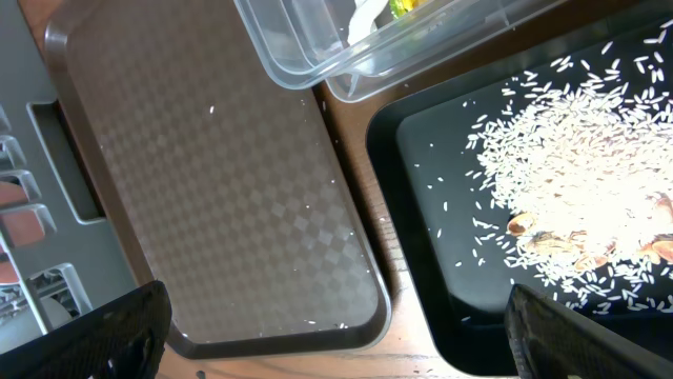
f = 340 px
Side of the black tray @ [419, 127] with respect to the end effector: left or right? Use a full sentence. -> The side of the gripper that the black tray @ [419, 127] is on is the right.
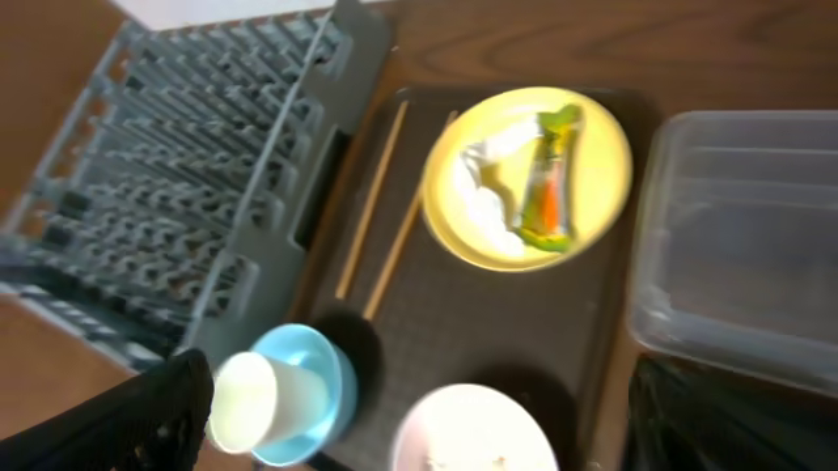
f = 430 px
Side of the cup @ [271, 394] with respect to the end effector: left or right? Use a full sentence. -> The side of the gripper that the cup @ [271, 394] is on is the left.
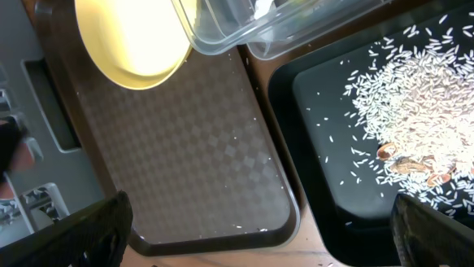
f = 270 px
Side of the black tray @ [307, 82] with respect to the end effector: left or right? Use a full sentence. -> The side of the gripper that the black tray @ [307, 82] is on is the right.
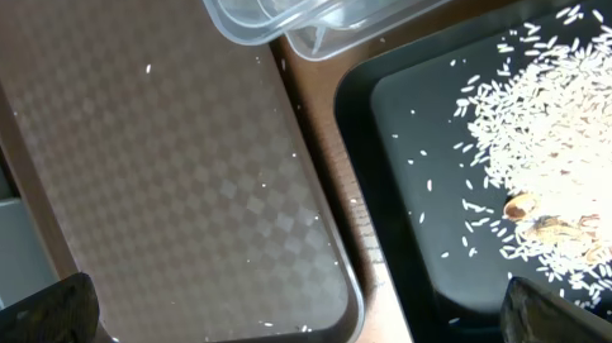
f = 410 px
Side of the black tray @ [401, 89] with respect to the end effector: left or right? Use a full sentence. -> The side of the gripper that the black tray @ [401, 89] is on is the right.
